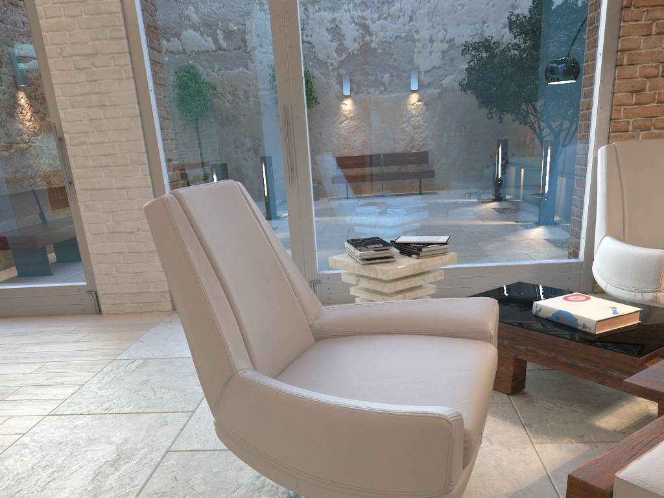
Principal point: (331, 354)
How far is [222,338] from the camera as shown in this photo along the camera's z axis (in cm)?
157

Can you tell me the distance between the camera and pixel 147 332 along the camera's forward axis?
371 cm

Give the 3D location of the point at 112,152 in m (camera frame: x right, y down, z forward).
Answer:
(-1.47, -1.35, 3.79)

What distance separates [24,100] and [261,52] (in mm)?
1653

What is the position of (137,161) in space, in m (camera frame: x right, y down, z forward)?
(-1.30, -1.29, 3.80)

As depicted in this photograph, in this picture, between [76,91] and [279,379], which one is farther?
[76,91]

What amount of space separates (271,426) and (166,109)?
308 centimetres

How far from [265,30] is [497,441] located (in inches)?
116

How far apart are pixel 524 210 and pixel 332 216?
4.26 ft

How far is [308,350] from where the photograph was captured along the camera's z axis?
1.99 metres

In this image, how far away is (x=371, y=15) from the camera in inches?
137

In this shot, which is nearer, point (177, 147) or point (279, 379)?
point (279, 379)

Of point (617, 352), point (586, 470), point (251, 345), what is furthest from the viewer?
point (617, 352)

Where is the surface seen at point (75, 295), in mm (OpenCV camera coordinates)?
(-1912, -440, 4214)

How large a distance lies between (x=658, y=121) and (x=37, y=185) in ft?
13.6

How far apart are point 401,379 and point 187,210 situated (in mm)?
787

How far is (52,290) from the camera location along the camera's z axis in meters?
4.21

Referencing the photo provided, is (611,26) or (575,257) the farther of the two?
(575,257)

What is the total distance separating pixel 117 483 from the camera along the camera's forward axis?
2027 millimetres

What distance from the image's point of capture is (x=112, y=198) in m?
3.90

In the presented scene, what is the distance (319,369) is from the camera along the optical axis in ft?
5.87

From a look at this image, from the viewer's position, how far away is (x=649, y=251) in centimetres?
263

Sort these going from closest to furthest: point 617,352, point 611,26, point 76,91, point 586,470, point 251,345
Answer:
point 586,470, point 251,345, point 617,352, point 611,26, point 76,91
